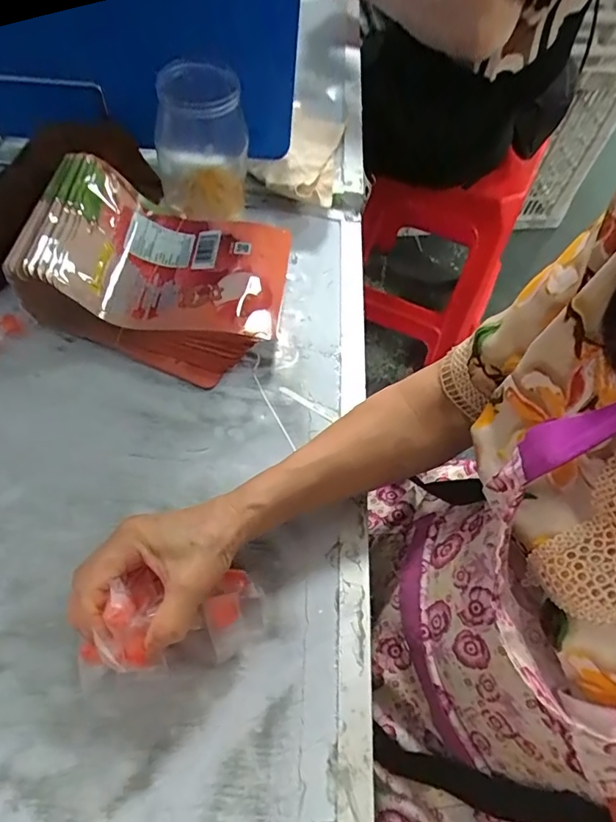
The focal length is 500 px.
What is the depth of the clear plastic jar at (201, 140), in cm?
52.9
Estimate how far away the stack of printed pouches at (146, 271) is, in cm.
49.6
